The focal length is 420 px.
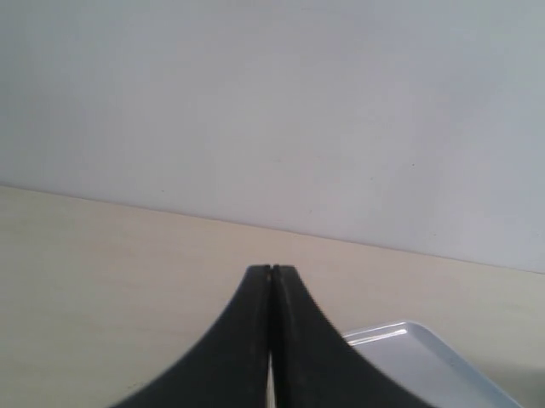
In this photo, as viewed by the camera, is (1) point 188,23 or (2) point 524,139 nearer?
(1) point 188,23

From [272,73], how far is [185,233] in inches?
10.82

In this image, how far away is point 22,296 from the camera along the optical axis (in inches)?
17.13

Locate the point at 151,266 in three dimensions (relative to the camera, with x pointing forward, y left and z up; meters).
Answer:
(0.537, 0.152, -0.104)

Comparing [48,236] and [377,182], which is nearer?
[48,236]

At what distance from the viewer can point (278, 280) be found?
0.105 m

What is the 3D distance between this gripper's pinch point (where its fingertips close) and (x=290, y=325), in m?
0.036

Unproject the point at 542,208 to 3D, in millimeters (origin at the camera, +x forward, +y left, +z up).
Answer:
(772, -494, -43)

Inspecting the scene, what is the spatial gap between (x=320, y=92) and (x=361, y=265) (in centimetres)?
28.5

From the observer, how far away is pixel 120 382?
1.201ft

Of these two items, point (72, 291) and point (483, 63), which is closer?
point (72, 291)

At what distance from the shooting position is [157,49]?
0.589 metres

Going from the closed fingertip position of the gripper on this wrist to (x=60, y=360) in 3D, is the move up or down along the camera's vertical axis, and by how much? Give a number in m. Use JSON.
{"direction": "down", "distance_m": 0.123}

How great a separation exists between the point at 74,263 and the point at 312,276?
31.7 cm

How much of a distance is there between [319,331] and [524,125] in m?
0.747

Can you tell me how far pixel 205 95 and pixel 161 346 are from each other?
0.359 m

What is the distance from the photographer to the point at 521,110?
2.241 ft

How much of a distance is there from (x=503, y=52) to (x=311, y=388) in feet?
2.327

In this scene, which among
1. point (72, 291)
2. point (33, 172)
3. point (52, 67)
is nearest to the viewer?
point (72, 291)

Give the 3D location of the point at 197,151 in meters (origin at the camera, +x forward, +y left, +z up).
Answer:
(0.661, 0.115, 0.053)

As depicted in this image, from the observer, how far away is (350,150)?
2.244 ft

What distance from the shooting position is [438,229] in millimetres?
771

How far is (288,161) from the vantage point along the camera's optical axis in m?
0.682

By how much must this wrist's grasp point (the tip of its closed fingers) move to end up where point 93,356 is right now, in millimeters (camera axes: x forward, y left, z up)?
(266, 163, -124)

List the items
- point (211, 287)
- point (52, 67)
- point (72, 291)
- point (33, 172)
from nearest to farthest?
point (72, 291)
point (211, 287)
point (52, 67)
point (33, 172)

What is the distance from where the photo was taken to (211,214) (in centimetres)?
71.1

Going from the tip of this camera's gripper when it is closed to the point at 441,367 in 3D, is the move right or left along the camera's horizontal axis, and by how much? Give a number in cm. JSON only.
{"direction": "right", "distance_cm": 19.6}
